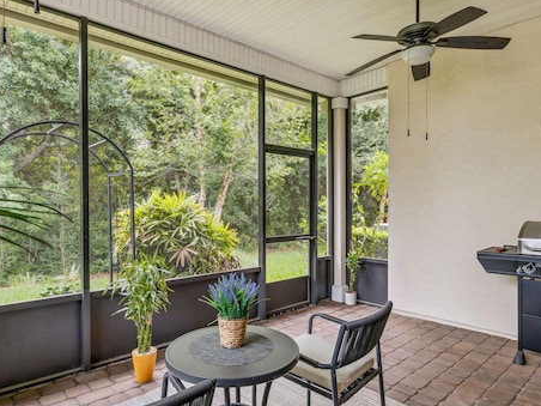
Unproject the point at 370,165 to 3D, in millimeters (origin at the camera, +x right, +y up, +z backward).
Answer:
(1450, 536, -5612)

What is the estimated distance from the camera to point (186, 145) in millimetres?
4398

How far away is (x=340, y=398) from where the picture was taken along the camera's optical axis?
6.64ft

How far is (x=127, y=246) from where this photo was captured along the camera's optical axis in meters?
3.81

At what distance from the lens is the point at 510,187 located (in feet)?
13.5

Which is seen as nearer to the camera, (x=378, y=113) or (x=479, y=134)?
(x=479, y=134)

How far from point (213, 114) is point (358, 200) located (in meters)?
2.49

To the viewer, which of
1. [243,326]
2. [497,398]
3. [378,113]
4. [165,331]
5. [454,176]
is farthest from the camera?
[378,113]

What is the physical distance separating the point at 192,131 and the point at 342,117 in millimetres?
2382

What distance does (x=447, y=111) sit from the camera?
181 inches

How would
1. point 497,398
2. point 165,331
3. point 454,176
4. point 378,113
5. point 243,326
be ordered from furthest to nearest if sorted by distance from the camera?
1. point 378,113
2. point 454,176
3. point 165,331
4. point 497,398
5. point 243,326

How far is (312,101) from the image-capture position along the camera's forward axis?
18.1ft

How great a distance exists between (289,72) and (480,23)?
2.19 m

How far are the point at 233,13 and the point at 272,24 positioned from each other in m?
0.44

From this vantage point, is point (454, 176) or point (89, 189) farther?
point (454, 176)

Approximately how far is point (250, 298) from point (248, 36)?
3.28 metres

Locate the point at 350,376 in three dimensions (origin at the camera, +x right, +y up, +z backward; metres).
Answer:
(0.44, -0.96, -2.09)

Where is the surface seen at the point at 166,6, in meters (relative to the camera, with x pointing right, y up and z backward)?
(-0.98, 1.85, -3.62)

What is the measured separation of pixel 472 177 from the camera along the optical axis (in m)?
4.39

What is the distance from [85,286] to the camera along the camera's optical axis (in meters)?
3.24

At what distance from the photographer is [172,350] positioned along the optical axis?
198 centimetres

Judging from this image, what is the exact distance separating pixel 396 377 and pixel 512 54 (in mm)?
3498
